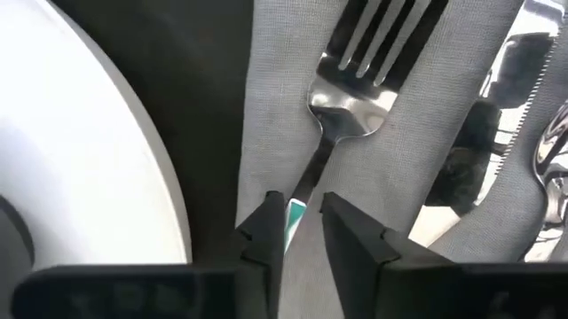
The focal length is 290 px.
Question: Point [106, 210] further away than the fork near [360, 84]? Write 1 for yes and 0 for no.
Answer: 1

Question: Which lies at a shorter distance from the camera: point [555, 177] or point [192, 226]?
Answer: point [555, 177]

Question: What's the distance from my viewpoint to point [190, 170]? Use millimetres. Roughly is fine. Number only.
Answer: 121

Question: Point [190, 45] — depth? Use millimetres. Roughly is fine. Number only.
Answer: 108

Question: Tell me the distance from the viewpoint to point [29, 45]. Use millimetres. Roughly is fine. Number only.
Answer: 113

